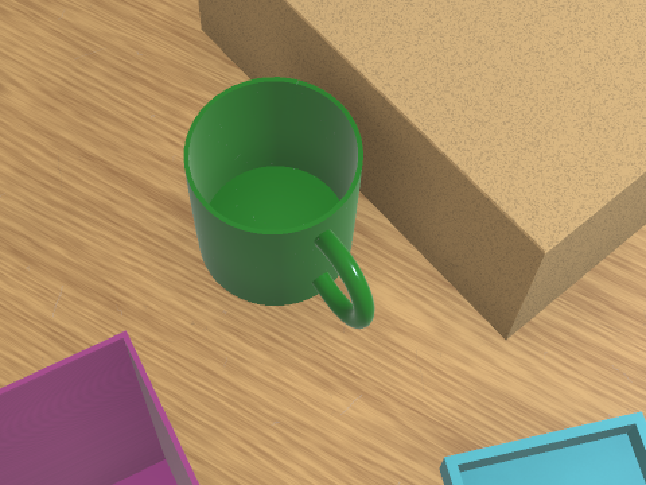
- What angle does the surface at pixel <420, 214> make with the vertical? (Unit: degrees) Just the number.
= 0
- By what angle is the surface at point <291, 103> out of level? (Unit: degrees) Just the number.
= 90
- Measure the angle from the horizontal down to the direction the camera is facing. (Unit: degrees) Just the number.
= 65
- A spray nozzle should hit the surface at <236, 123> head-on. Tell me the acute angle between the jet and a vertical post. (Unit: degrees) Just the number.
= 89
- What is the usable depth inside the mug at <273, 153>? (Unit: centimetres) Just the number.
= 8.3
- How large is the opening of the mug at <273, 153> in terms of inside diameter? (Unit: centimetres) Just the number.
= 7.8
